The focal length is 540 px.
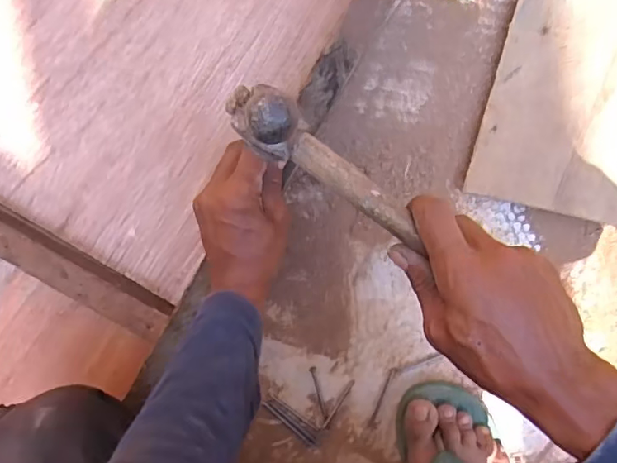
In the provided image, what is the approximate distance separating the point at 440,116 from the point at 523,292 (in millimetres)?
292

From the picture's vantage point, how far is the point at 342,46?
1.513 feet

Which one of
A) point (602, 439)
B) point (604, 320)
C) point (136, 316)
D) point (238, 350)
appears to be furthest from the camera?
point (604, 320)

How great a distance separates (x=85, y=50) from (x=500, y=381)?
18.82 inches

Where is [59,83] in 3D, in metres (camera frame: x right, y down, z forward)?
(-0.246, -0.146, 0.531)

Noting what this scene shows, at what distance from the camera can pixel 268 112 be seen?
0.273m

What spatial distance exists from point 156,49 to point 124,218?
0.171m

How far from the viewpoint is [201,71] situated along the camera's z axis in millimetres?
530

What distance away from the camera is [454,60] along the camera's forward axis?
0.546 m

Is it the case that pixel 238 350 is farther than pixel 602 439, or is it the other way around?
pixel 238 350

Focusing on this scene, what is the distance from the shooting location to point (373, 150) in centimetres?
54.1

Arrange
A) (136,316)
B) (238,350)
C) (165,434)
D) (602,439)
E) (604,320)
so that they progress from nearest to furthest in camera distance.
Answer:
(602,439) < (165,434) < (238,350) < (136,316) < (604,320)

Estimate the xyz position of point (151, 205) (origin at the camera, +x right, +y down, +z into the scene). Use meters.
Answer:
(-0.157, -0.026, 0.537)

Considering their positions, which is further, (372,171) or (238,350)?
(372,171)

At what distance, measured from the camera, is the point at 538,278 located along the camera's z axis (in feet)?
0.999

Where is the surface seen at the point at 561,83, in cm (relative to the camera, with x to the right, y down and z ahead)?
(23.9, -14.0, 50.9)

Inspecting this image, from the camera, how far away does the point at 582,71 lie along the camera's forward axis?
0.504 m

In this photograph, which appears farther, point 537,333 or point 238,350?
point 238,350

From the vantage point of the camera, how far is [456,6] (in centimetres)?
54.3

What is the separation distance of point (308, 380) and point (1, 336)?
1.036 ft

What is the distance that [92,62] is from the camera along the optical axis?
0.532 metres

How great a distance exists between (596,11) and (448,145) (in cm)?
17.8

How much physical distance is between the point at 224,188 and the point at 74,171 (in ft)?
0.736
